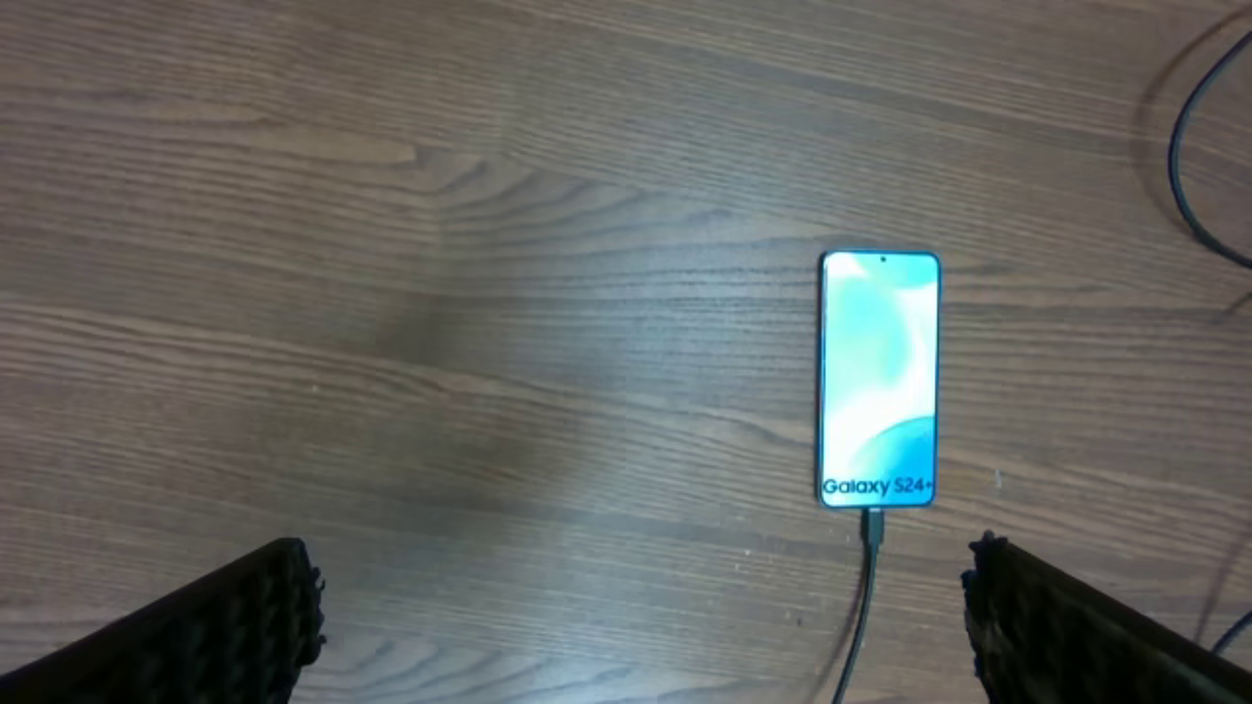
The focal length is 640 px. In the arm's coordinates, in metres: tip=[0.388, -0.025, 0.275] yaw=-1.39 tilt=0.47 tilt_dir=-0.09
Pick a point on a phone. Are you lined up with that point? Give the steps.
Phone: pixel (881, 284)
Spot straight below the gripper: (562, 405)
Error right in the image ≈ 0.192 m
Error up in the image ≈ 0.075 m
Image right, in the arm's axes = (cos(yaw), sin(yaw)) = (cos(-1.39), sin(-1.39)) = (0.180, -0.984)
Image up, in the arm's axes = (-sin(yaw), cos(yaw)) = (0.984, 0.180)
Move = error right · image right + error up · image up = 0.192 · (0.180, -0.984) + 0.075 · (0.984, 0.180) = (0.108, -0.175) m
New position = tip + move = (0.388, -0.025) + (0.108, -0.175) = (0.496, -0.200) m
Length of the move = √(0.108² + (-0.175)²) = 0.206 m
Lined up (within 0.02 m)? 0.206 ≥ 0.02, so no
